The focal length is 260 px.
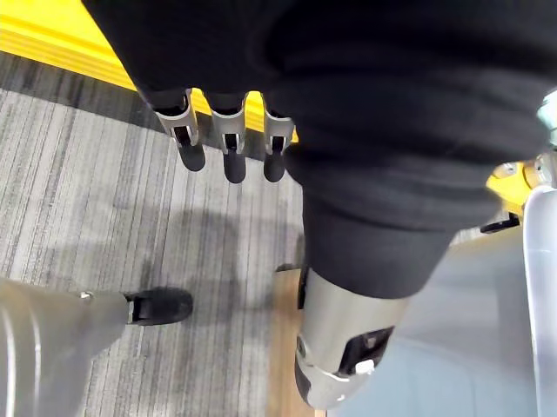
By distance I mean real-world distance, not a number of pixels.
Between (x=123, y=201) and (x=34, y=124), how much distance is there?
21.5cm

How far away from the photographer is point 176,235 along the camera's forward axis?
55.6 centimetres

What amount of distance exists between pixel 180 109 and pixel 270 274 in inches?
20.16

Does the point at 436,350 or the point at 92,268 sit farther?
the point at 92,268

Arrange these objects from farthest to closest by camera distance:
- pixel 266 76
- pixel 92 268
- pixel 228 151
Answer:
1. pixel 92 268
2. pixel 228 151
3. pixel 266 76

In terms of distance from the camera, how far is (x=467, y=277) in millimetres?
279

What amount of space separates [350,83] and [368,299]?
0.056 meters

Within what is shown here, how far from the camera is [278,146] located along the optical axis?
166 mm

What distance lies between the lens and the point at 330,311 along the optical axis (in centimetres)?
8.4

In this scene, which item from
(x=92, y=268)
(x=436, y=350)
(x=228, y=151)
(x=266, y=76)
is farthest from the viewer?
(x=92, y=268)

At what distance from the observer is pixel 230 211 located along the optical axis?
609 millimetres

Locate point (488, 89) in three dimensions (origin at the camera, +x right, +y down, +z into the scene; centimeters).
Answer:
(3.6, -2.3, 4.7)

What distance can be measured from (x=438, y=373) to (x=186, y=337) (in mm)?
437

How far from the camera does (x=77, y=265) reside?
0.484 meters

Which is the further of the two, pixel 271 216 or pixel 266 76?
pixel 271 216

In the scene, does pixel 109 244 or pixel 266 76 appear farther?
pixel 109 244

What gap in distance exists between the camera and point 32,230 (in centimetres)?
47.1

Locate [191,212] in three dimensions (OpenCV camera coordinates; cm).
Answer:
(-20.5, -1.1, 57.7)

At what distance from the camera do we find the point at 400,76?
0.157ft

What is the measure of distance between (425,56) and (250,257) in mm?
580

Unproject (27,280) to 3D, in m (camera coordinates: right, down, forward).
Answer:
(-0.441, 0.108, 0.452)

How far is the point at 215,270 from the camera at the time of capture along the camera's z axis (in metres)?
0.569

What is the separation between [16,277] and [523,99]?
651 millimetres
